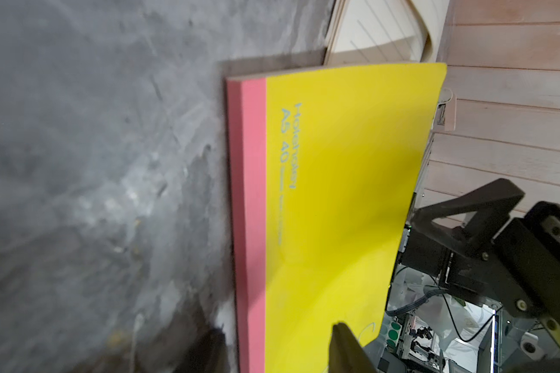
Give the sideways, vertical and forward/back distances from the fingertips to the yellow booklet.
A: right 18 mm; up 55 mm; forward 33 mm
B: right 18 mm; down 55 mm; forward 33 mm
=> A
